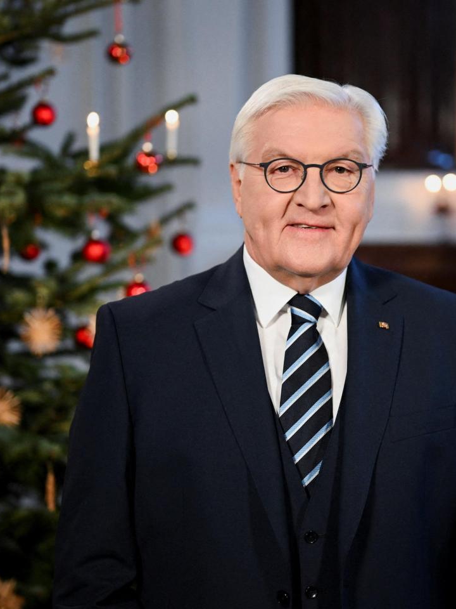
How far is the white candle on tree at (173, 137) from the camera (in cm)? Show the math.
Opposite edges: (171, 109), (173, 159)
Physical size ~ 12.3 cm
Apparent size = sqrt((173 - 171)**2 + (159 - 109)**2) = 50 px
Focal length ~ 980 px
Depth = focal length * physical size / apparent size = 980 * 12.3 / 50 = 241.1 cm
